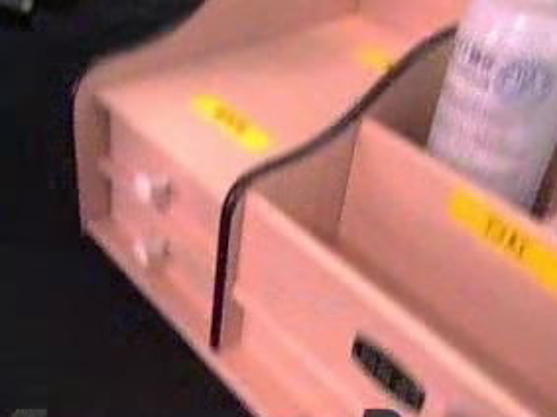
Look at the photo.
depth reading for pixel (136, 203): 0.364m
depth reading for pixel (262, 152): 0.329m
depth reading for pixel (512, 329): 0.289m
